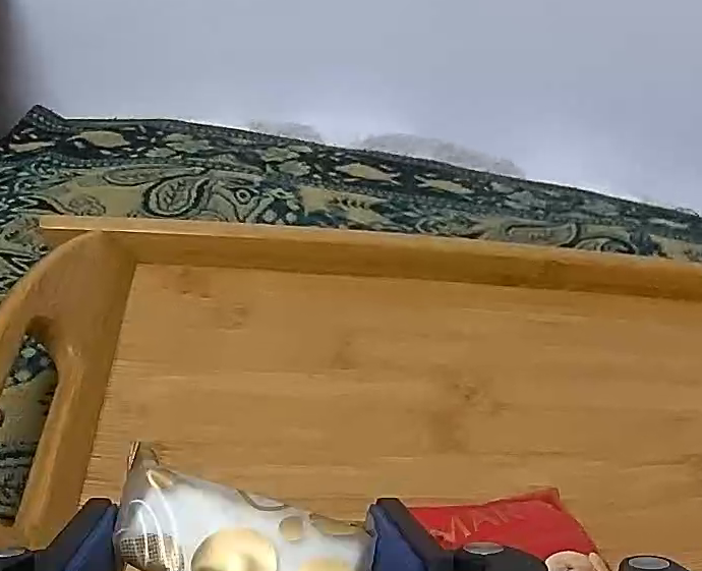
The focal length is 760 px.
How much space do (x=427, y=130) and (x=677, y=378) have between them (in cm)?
31.6

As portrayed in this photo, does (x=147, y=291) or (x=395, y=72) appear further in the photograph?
(x=395, y=72)

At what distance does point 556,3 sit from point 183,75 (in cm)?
28.0

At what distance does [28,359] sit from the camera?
10.70 inches

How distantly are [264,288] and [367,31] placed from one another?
0.286m

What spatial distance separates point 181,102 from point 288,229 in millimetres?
270

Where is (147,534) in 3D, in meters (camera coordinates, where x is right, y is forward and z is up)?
(-0.040, 0.143, -0.050)

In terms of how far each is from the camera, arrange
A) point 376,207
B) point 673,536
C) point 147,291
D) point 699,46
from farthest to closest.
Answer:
point 699,46
point 376,207
point 147,291
point 673,536

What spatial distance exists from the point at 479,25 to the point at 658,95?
15.4 cm

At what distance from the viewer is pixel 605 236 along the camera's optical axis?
0.446 meters

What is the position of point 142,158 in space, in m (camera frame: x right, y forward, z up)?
(-0.128, 0.456, 0.080)

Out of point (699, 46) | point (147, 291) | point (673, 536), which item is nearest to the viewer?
point (673, 536)

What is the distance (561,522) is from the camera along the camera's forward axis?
182 mm

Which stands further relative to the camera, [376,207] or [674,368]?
[376,207]

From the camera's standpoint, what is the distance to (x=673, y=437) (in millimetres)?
269

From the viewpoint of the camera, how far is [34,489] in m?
0.197

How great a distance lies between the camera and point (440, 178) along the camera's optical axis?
0.484 meters

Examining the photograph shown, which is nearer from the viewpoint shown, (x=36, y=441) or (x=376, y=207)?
(x=36, y=441)

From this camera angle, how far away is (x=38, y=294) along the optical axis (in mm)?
243

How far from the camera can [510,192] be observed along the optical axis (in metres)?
0.497

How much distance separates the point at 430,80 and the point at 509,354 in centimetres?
30.6

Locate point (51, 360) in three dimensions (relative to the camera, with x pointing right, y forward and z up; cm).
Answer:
(-11.3, 27.1, -2.8)

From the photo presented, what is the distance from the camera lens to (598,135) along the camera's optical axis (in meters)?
0.569
